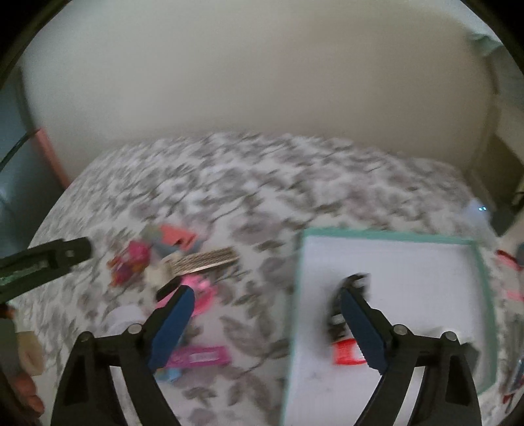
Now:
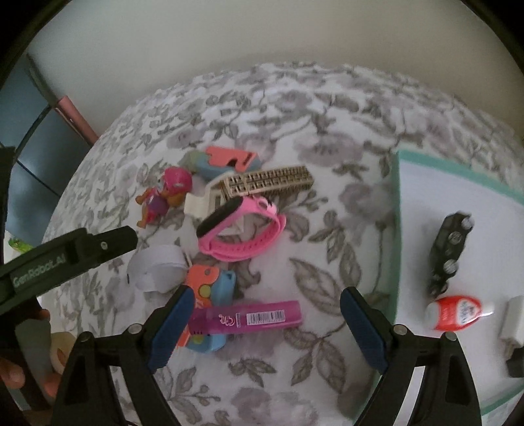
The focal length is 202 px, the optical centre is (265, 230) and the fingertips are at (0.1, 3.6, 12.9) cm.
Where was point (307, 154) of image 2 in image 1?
[237, 233]
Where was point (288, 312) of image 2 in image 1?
[222, 353]
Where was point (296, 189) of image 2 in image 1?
[226, 265]
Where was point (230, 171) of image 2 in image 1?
[178, 251]
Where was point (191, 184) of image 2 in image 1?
[149, 257]
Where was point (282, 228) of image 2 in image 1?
[215, 294]
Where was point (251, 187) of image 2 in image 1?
[192, 266]
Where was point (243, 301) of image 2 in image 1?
[189, 346]
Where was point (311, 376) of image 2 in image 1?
[242, 399]
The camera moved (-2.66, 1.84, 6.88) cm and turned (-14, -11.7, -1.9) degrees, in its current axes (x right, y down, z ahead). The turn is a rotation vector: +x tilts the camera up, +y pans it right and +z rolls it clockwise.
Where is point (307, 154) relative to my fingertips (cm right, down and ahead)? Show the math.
Same point in image 1: (237, 233)
Lens distortion: too large to triangulate
Depth by eye ≈ 20.1 cm
Right of the camera ≈ 4.4 cm
Down from the camera ≈ -8.1 cm
Offset = (right, down, depth) - fingertips = (4.4, -8.1, 20.1) - (0.1, 3.6, 12.9) = (4.3, -11.7, 7.2) cm
Between the fingers? no
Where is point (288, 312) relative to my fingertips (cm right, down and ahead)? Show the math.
Same point in image 1: (222, 353)
Lens distortion: too large to triangulate
Depth by eye ≈ 13.2 cm
Right of the camera ≈ 1.6 cm
Down from the camera ≈ 5.7 cm
Offset = (right, down, depth) - fingertips = (1.6, 5.7, 13.2) - (0.1, 3.6, 12.9) = (1.5, 2.1, 0.3) cm
Between the fingers? no
